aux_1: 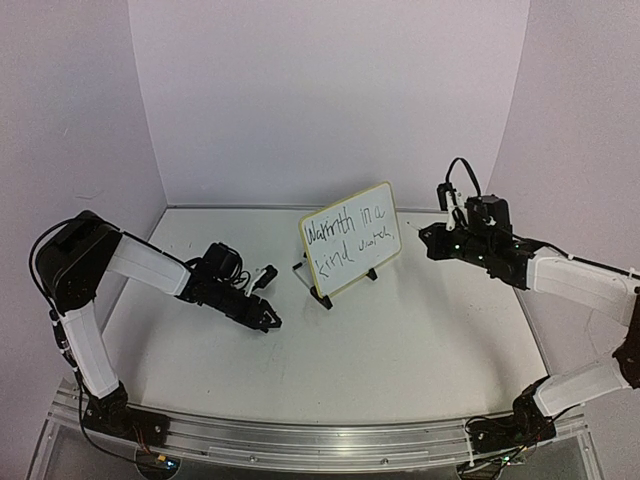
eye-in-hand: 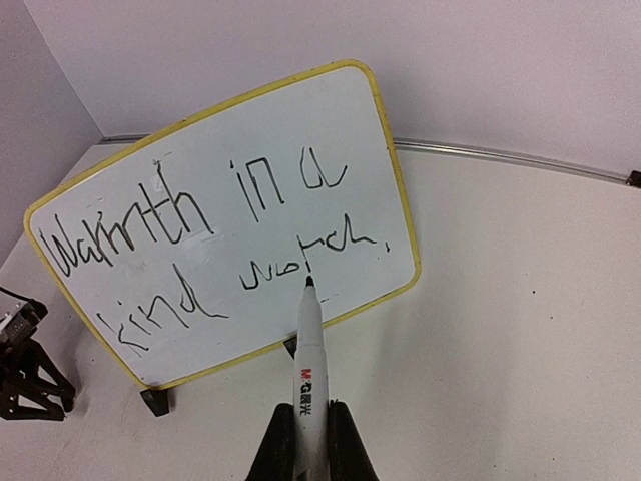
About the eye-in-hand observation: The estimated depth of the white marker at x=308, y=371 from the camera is 9.7 cm.
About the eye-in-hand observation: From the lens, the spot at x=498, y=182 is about 39.7 cm away.
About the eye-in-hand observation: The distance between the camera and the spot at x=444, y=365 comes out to 28.6 cm.
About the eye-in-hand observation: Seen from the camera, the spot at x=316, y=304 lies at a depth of 12.5 cm.
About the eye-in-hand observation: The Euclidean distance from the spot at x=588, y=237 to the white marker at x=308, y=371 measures 40.1 cm.
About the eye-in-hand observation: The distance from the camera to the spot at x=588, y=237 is 32.2 cm.
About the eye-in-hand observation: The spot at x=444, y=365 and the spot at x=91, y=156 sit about 82.4 cm from each other.
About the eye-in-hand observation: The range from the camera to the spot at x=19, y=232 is 58.0 cm.
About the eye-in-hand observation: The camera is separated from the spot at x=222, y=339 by 29.4 cm.
